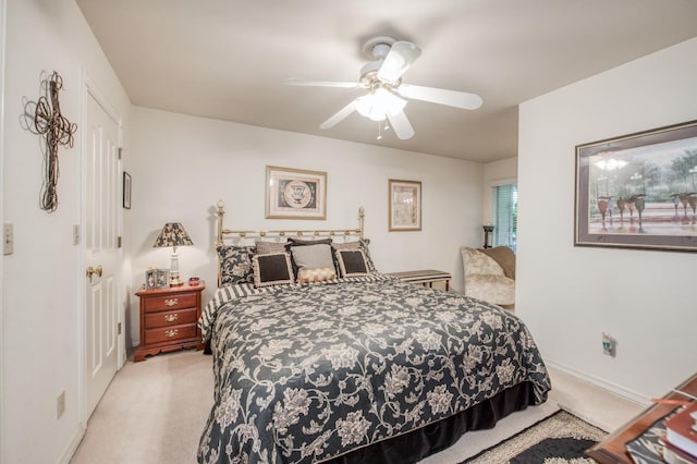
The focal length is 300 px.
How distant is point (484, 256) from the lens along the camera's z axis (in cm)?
486

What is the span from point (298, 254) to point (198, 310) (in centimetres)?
112

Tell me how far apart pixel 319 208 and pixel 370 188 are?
879 mm

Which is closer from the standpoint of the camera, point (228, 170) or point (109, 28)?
point (109, 28)

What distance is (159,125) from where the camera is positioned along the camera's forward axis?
3.18 meters

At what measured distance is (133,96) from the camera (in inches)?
113

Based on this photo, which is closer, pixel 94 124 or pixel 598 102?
pixel 94 124

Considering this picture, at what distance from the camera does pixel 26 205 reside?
1269mm

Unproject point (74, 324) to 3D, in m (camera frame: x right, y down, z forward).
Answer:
(-1.53, 0.51, 1.70)

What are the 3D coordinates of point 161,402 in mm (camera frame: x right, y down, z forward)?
(-1332, 1215, 2174)

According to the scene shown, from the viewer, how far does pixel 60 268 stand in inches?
61.2

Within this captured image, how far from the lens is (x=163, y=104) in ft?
9.93

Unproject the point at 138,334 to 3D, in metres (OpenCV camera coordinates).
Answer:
(-2.14, 1.05, 3.11)

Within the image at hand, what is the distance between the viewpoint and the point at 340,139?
4.19 m

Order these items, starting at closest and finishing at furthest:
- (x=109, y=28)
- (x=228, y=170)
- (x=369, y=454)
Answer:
(x=369, y=454) → (x=109, y=28) → (x=228, y=170)

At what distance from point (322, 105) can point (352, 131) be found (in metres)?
0.87

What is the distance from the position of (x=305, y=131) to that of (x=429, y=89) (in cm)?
222

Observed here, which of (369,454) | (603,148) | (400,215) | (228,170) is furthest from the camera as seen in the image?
(400,215)

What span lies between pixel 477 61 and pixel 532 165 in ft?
4.04

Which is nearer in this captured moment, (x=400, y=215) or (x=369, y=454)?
(x=369, y=454)

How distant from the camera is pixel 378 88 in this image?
6.66 ft

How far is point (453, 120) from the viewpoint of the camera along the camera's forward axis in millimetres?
3375

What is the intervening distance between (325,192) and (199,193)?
1.50 meters
